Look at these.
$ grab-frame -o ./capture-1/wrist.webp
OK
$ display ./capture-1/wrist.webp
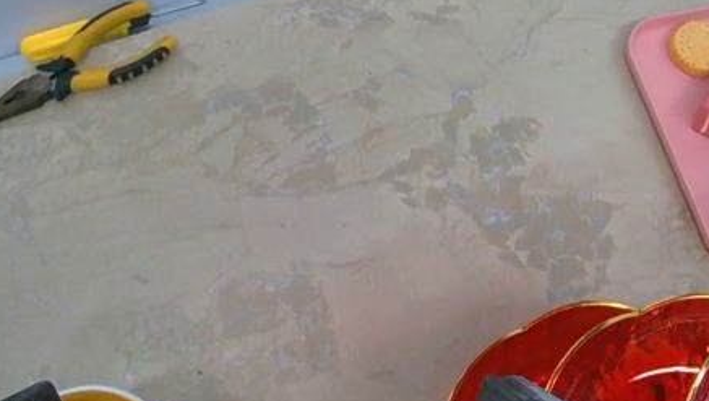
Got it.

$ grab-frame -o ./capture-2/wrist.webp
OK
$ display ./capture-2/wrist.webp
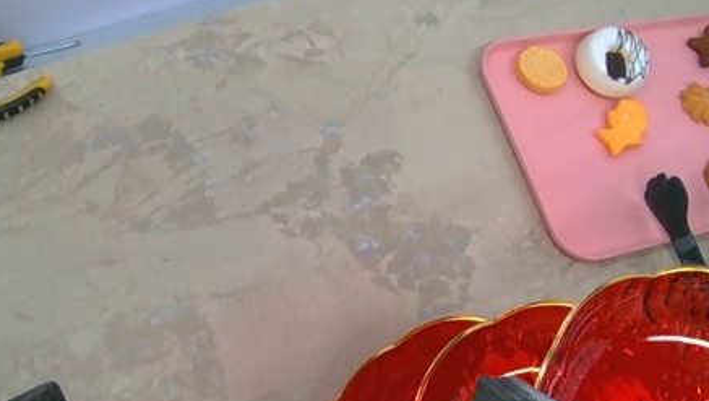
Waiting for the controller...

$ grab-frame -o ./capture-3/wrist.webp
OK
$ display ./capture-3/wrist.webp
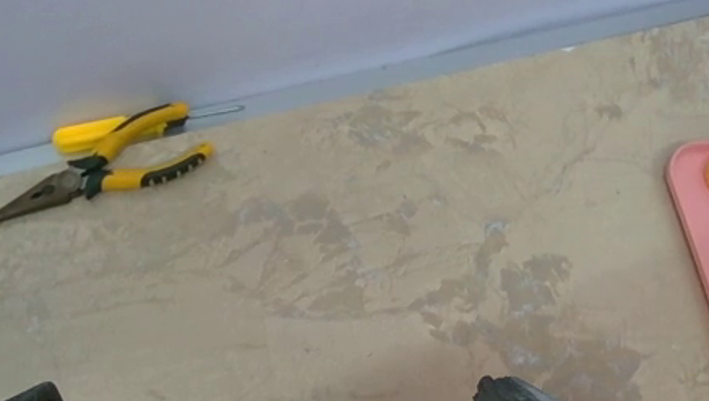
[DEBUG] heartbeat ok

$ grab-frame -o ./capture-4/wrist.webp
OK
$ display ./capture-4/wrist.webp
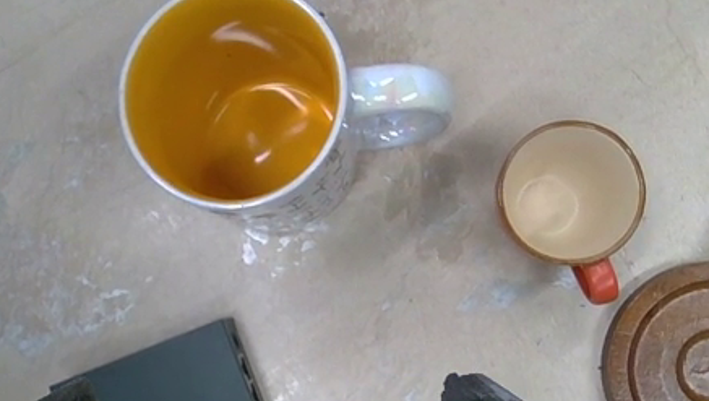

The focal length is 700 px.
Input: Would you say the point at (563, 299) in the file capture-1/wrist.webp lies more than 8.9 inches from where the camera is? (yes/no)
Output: yes
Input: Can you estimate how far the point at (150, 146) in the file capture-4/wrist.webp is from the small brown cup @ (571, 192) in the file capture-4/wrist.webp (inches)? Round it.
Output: 7 inches
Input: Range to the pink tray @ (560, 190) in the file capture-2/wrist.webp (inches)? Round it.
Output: 24 inches
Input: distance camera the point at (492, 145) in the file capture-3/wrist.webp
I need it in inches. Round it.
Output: 23 inches
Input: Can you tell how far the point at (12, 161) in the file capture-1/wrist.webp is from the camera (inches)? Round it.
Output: 19 inches
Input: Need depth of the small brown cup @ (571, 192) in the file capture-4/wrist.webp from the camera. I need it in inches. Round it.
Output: 13 inches
